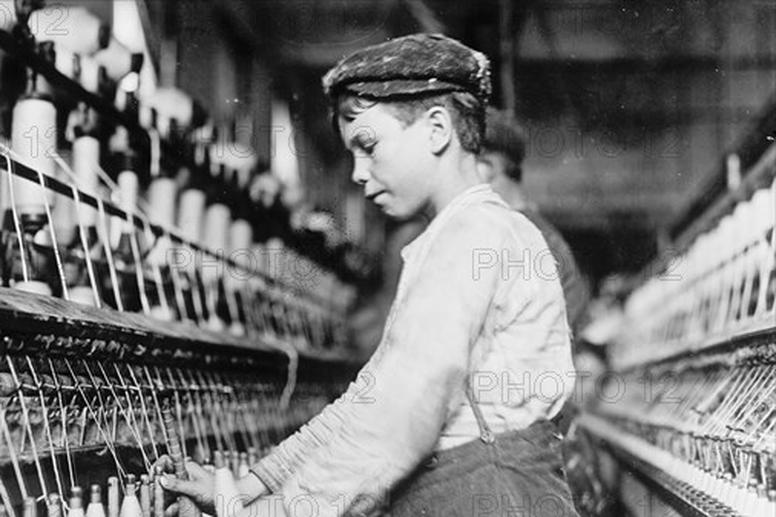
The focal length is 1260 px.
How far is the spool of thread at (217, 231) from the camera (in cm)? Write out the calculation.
Edges: (219, 204), (213, 250)
True size ≈ 17.6 cm
Size in pixels = √((219 - 213)² + (250 - 204)²) = 46 px
Distance = focal length × true size / size in pixels = 1260 × 17.6 / 46 = 482.1 cm
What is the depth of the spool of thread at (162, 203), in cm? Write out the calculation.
Edges: (167, 177), (163, 227)
True size ≈ 16.8 cm
Size in pixels = √((167 - 163)² + (227 - 177)²) = 50 px
Distance = focal length × true size / size in pixels = 1260 × 16.8 / 50 = 423.4 cm
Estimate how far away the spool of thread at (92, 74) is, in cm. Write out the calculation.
Edges: (90, 57), (90, 92)
True size ≈ 10.4 cm
Size in pixels = 92 - 57 = 35 px
Distance = focal length × true size / size in pixels = 1260 × 10.4 / 35 = 374.4 cm
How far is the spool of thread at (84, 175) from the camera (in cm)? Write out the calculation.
Edges: (86, 136), (86, 226)
True size ≈ 25.3 cm
Size in pixels = 226 - 136 = 90 px
Distance = focal length × true size / size in pixels = 1260 × 25.3 / 90 = 354.2 cm
